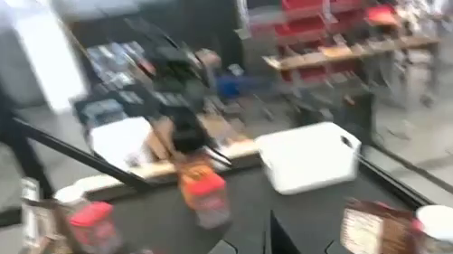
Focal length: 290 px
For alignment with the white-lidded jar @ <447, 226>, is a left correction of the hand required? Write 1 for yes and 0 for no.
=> 0
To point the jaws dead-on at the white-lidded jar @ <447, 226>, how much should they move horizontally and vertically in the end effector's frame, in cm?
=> It's 21.4 centimetres right and 11.8 centimetres down in the gripper's frame.
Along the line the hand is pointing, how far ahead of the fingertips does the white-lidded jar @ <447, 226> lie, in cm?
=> 17.5 centimetres or so.
